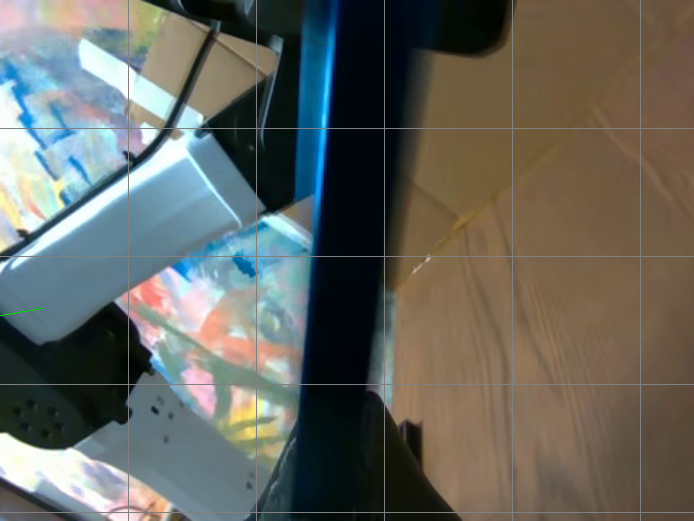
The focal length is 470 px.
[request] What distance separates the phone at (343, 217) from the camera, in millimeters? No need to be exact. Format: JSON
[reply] {"value_mm": 51}
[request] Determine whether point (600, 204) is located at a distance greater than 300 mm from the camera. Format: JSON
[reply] {"value": true}
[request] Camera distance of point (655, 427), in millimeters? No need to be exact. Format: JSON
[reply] {"value_mm": 365}
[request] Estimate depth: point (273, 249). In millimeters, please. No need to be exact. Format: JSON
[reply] {"value_mm": 954}
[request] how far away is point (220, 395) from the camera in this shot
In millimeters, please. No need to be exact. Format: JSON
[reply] {"value_mm": 1250}
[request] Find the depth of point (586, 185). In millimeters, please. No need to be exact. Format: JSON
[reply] {"value_mm": 610}
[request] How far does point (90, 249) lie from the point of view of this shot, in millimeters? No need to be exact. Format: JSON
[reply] {"value_mm": 265}
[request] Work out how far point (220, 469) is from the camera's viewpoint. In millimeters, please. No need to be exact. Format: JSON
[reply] {"value_mm": 369}
